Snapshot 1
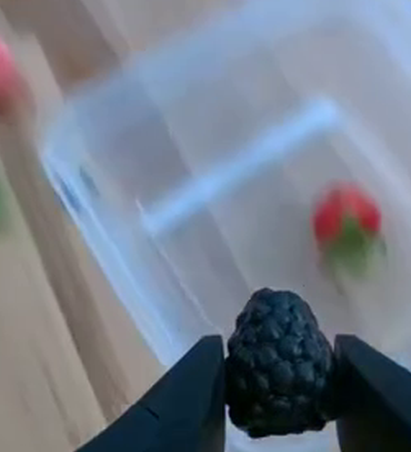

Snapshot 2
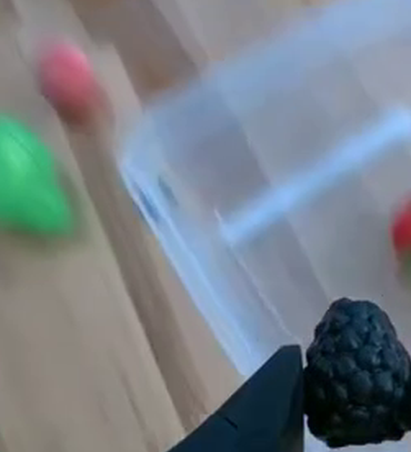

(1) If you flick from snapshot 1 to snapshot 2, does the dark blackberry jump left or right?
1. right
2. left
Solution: 1.
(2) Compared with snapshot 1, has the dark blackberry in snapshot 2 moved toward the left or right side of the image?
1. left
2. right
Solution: 2.
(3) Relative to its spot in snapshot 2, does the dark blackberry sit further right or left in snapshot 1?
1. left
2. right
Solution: 1.
